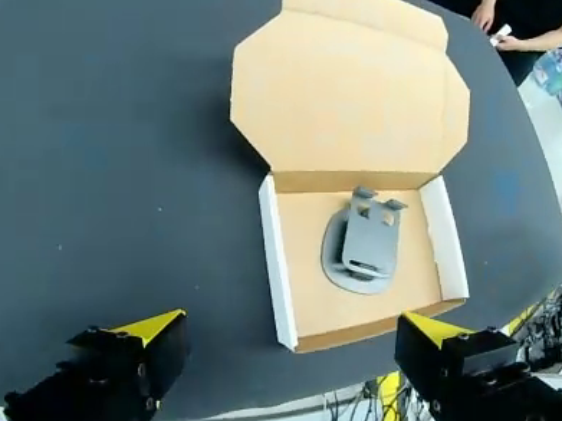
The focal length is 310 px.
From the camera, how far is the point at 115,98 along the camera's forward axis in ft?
0.897

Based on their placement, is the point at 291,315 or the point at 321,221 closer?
the point at 291,315

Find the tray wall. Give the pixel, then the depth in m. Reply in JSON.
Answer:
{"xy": [449, 247], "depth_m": 0.287}

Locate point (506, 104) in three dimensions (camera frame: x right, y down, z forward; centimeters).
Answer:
(47.1, -22.4, 47.9)

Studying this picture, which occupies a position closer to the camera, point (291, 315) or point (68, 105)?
point (291, 315)

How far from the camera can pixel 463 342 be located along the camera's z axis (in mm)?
64

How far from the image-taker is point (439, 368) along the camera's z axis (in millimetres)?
66

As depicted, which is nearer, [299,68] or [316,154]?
[299,68]

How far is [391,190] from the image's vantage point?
1.041ft

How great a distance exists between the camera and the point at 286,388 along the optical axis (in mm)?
236

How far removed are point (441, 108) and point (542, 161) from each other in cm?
43.9

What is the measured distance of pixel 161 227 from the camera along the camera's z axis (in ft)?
0.825

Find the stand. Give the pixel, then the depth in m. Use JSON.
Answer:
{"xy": [368, 247], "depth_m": 0.270}

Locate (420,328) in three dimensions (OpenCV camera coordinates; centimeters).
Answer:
(4.3, 3.7, 8.2)

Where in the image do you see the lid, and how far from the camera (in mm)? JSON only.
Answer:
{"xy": [351, 99], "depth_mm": 246}

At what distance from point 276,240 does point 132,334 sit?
0.161m

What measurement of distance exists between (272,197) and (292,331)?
106 mm

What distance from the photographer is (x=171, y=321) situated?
0.092 metres

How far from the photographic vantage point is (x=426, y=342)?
0.248 feet

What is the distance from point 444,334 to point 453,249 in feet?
0.798
